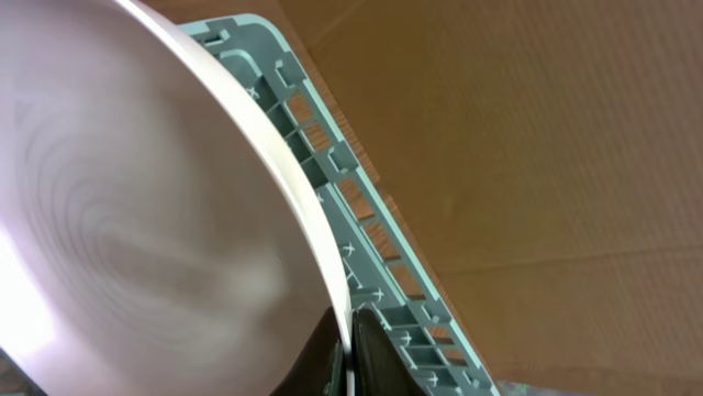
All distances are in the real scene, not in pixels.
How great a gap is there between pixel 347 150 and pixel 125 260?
9.22 inches

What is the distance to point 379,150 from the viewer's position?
0.48m

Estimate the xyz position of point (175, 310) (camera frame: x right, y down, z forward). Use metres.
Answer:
(-0.070, 0.046, 0.142)

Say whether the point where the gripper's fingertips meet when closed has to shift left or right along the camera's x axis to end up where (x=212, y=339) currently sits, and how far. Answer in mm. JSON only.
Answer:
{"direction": "left", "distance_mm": 54}

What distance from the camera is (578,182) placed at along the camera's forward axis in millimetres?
367

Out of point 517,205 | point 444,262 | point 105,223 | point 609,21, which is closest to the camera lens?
point 105,223

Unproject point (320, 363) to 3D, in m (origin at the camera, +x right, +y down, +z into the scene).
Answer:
(-0.005, 0.030, 0.063)

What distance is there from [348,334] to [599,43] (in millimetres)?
360

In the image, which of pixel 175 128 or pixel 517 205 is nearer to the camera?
pixel 175 128

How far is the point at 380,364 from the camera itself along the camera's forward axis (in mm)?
63

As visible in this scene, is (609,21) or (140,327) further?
(609,21)

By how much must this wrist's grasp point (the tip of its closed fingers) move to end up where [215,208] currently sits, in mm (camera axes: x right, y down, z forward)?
(-43, -31, 21)

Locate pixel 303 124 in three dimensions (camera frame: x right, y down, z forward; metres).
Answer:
(-0.045, -0.071, 0.356)

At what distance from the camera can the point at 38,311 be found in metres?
0.15

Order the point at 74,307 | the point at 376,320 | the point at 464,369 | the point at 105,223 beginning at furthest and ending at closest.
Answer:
1. the point at 464,369
2. the point at 74,307
3. the point at 105,223
4. the point at 376,320

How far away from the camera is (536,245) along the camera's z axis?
1.385 feet

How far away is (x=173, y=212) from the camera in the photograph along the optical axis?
12.2 centimetres

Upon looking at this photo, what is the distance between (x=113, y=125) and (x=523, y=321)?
0.52 metres

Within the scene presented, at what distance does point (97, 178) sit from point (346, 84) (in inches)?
15.12

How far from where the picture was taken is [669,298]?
0.37 m

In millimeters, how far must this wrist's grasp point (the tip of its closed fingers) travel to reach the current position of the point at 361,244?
295

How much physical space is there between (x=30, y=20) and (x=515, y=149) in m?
0.40

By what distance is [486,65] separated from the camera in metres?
0.37

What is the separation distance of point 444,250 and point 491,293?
8.5 centimetres

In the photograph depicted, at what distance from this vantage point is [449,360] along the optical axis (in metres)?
0.38

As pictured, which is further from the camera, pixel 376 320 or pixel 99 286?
pixel 99 286

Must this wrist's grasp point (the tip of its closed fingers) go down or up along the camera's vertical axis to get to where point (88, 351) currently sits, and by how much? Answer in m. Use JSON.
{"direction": "down", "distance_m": 0.034}
